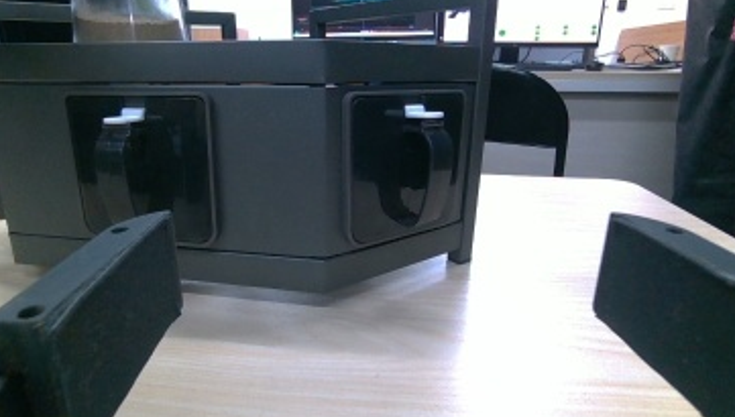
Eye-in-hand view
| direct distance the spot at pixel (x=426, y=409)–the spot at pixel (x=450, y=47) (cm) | 18 |
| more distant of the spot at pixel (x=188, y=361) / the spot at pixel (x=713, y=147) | spot at pixel (x=713, y=147) |
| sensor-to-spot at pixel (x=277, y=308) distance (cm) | 24 |
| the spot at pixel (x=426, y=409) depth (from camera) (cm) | 17 |
